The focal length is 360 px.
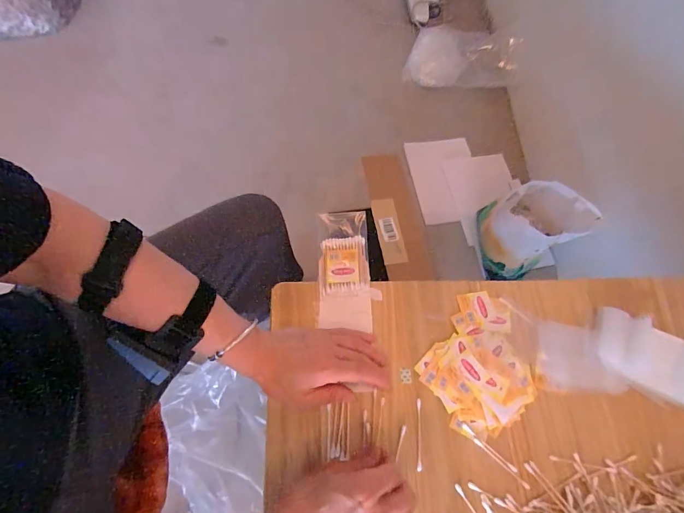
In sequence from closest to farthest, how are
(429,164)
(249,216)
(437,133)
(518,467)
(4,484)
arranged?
(4,484)
(518,467)
(249,216)
(429,164)
(437,133)

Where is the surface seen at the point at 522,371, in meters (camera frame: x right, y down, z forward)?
(0.223, 0.143, 0.441)

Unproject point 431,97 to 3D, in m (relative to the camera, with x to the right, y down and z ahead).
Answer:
(0.515, -0.909, 2.043)

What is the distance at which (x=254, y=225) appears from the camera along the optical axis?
0.56 meters

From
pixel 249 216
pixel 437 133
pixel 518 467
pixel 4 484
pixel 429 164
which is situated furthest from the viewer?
pixel 437 133

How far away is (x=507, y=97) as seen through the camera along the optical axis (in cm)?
176.6

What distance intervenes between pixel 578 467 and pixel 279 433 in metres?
0.34

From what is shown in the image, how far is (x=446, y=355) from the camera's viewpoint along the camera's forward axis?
44.3 centimetres

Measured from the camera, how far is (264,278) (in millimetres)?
530

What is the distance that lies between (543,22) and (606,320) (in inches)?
72.32

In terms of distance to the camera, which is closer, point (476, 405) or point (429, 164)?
point (476, 405)

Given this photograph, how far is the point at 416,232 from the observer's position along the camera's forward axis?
4.296 ft

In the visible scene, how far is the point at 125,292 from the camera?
30.8 cm

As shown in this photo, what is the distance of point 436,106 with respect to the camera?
2.02 meters

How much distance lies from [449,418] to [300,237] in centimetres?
98.5

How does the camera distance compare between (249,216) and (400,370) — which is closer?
(400,370)

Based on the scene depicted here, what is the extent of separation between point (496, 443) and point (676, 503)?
0.20 meters

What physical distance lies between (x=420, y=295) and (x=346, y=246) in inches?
4.72

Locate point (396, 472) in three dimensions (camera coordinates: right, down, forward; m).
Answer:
(0.055, 0.218, 0.360)

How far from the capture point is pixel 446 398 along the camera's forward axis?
42.5 centimetres

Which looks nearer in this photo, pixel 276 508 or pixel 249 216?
pixel 276 508

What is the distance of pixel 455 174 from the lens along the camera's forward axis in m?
1.66
